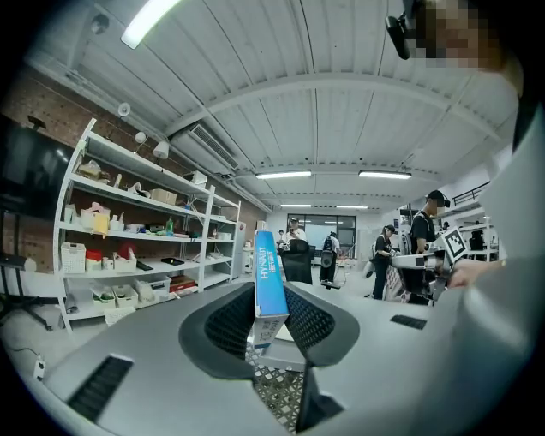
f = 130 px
Q: Along the camera's optical axis, how much farther is the spot at (179, 224) than the spot at (182, 113) (m)?
A: 0.72m
Q: Depth check: is the spot at (151, 207) in front of the spot at (254, 145) from the camera's point of view? Reply YES or NO.
A: YES
Q: How far is the spot at (181, 184) from me, looking through this camera (m)?
A: 1.73m
Q: distance from the spot at (179, 224) to the spot at (151, 207) (m)?
A: 0.66m
Q: Is the distance from the camera to the spot at (230, 263) smaller than the distance from the camera to the spot at (341, 114)? Reply YES or NO.
A: NO
